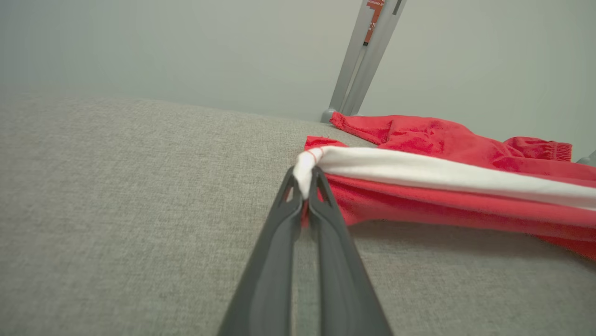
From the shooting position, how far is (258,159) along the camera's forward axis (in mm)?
182

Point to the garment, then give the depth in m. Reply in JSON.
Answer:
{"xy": [442, 172], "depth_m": 0.102}

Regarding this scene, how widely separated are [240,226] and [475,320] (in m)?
0.14

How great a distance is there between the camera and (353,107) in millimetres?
554

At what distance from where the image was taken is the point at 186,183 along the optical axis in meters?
0.15

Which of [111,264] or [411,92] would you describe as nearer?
[111,264]

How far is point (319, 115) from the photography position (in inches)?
22.52

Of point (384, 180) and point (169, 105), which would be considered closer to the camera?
point (384, 180)

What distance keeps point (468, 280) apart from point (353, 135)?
17.0 cm

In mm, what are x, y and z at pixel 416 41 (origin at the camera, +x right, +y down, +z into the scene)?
(242, -243, 459)

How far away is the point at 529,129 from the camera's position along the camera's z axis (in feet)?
2.06

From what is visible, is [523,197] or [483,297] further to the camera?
[483,297]

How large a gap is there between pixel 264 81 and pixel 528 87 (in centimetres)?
64.5

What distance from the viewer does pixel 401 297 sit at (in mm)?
119

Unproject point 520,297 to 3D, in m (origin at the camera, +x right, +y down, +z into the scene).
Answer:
(0.138, 0.085, 0.133)

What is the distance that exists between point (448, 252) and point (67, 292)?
0.21 m

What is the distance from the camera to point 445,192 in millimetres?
103

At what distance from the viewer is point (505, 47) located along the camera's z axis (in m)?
0.47
